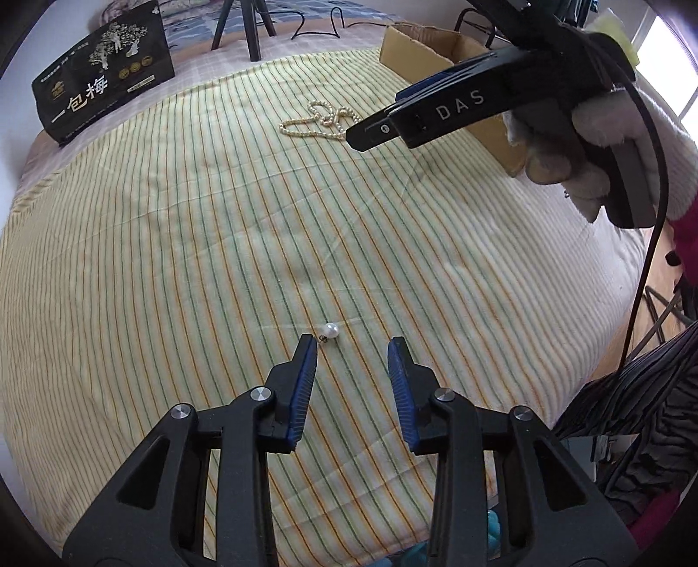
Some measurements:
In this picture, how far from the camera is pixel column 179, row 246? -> 15.4 centimetres
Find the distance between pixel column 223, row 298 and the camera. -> 14.6 centimetres
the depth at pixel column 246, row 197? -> 17.3 centimetres
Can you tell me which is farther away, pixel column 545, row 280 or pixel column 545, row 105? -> Pixel column 545, row 280
